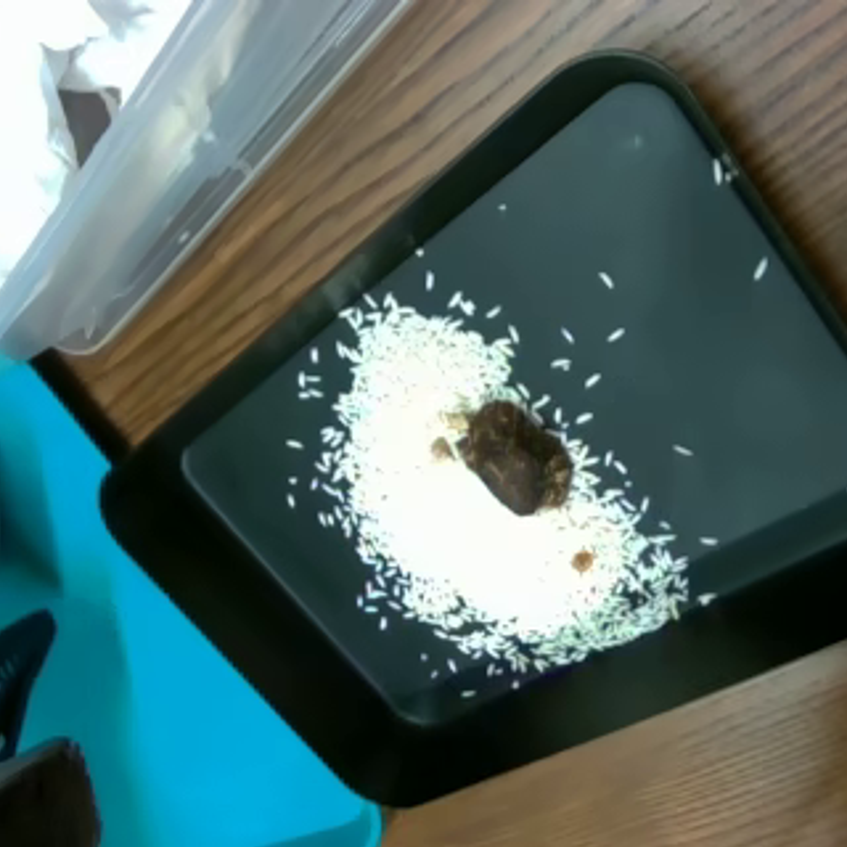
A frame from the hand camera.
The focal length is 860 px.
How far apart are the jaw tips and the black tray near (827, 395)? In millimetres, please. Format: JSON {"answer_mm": 216}
